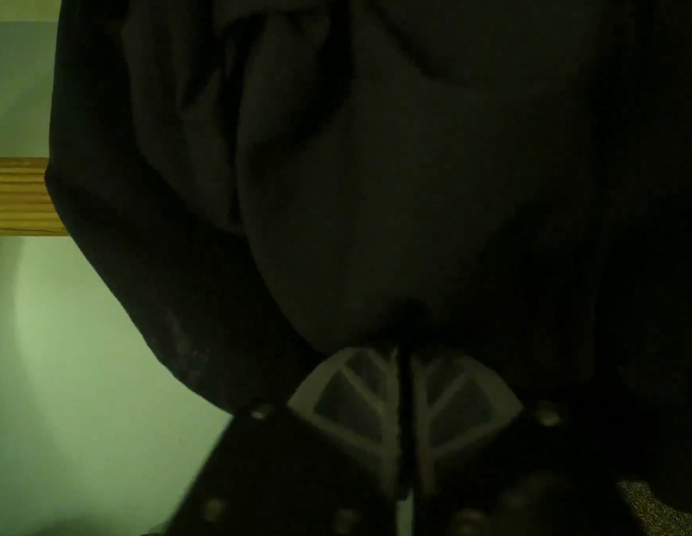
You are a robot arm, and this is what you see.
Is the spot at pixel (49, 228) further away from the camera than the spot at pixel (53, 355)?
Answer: no
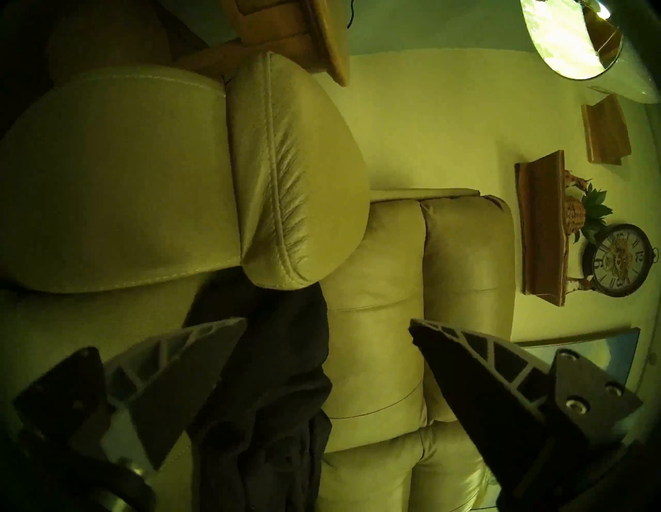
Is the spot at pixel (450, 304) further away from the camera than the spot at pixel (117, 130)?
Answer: yes
